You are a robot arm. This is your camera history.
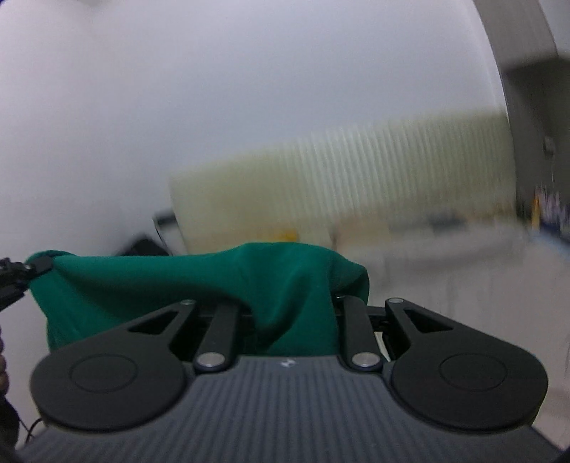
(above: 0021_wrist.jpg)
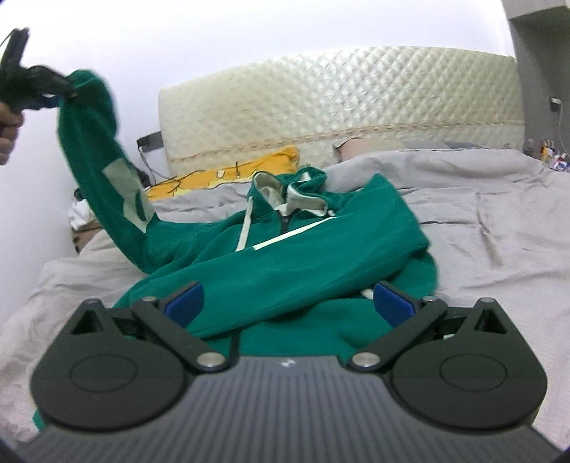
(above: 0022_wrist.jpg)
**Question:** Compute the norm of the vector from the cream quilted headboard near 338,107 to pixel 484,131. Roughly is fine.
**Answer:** 69 centimetres

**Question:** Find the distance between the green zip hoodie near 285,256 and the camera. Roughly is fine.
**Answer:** 41 centimetres

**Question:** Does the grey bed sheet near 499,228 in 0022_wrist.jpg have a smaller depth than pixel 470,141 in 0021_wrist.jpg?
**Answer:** yes

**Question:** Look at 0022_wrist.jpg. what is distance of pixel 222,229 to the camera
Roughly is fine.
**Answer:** 55 centimetres

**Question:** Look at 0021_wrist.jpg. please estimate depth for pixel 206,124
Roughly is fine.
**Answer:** 120 centimetres

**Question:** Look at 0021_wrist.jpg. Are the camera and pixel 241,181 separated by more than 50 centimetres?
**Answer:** yes

